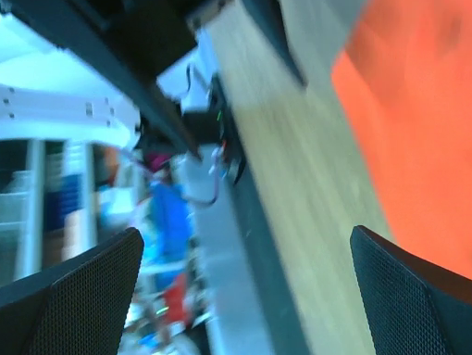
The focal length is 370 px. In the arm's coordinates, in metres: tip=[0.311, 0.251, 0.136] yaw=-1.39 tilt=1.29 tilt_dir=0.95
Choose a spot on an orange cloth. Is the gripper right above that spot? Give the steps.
Orange cloth: at (442, 75)
Going straight down, the gripper lands at: (451, 211)
Gap right in the picture ≈ -0.005 m
Gap up in the picture ≈ 0.070 m
Picture right, in the arm's axes = (cos(yaw), sin(yaw)) = (cos(-1.39), sin(-1.39)) = (0.180, -0.984)
Picture up, in the arm's axes = (-sin(yaw), cos(yaw)) = (0.984, 0.180)
Move = gap right × picture right + gap up × picture up = -0.005 × (0.180, -0.984) + 0.070 × (0.984, 0.180) = (0.068, 0.018) m
Goal = tip + move = (0.311, 0.251) + (0.068, 0.018) = (0.379, 0.269) m
Distance to move = √(0.068² + 0.018²) = 0.070 m
Lined up (within 0.02 m)? 0.070 ≥ 0.02, so no
